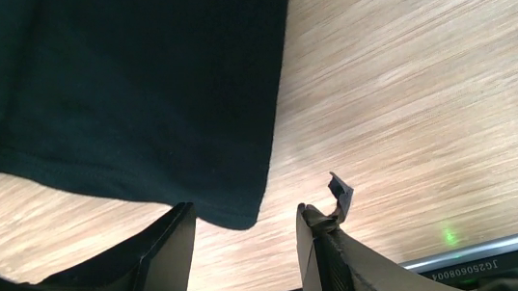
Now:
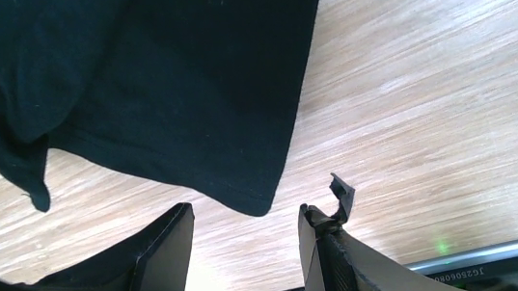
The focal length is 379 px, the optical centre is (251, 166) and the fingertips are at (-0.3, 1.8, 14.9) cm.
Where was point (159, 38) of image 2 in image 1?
[94, 40]
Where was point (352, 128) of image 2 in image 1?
[347, 127]
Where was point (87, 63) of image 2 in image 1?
out of view
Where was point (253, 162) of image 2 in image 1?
[228, 181]
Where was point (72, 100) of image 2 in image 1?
out of view
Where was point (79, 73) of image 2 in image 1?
out of view
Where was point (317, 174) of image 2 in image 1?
[309, 179]
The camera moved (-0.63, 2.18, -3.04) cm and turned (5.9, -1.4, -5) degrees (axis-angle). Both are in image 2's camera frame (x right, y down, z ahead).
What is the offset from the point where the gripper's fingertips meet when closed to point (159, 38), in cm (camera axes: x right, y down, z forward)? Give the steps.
Match in image 1: (94, 40)
Lens distortion: small
With the camera's turn undone = (94, 40) rotated by (-5.9, 1.4, 5) degrees = (119, 71)
Shift in x = 119 - 159 = -40 px
Pixels from centre = 119 - 251 = -132 px
Depth = (focal length * move right - pixels from centre * move ahead) / shift = (379 * (-0.63) - (-132) * (-3.04)) / (-40) = (-238.77 - 401.28) / (-40) = -640.05 / (-40) = 16.0 cm
Right of the camera = (x - centre x) * depth / focal length = (159 - 251) * 16.0 / 379 = -3.9 cm
Down from the camera = (y - centre y) * depth / focal length = (38 - 166) * 16.0 / 379 = -5.4 cm
From the fingertips = (right, down, depth) - fingertips = (-3.9, -5.4, 16.0) - (-0.3, 1.8, 14.9) = (-3.6, -7.2, 1.1) cm
Between the fingers? no
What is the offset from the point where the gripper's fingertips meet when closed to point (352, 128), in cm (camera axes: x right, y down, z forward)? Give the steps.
Match in image 1: (347, 127)
Lens distortion: small
With the camera's turn undone = (347, 127) rotated by (-5.9, 1.4, 5) degrees = (358, 175)
Shift in y = 175 - 128 = 47 px
Pixels from centre = 175 - 166 = 9 px
Depth = (focal length * move down - pixels from centre * move ahead) / shift = (379 * 2.18 - 9 * (-3.04)) / 47 = (826.22 - (-27.36)) / 47 = 853.58 / 47 = 18.2 cm
Right of the camera = (x - centre x) * depth / focal length = (352 - 251) * 18.2 / 379 = 4.9 cm
Down from the camera = (y - centre y) * depth / focal length = (128 - 166) * 18.2 / 379 = -1.8 cm
From the fingertips = (right, down, depth) - fingertips = (4.9, -1.8, 18.2) - (-0.3, 1.8, 14.9) = (5.2, -3.6, 3.3) cm
Between the fingers? no
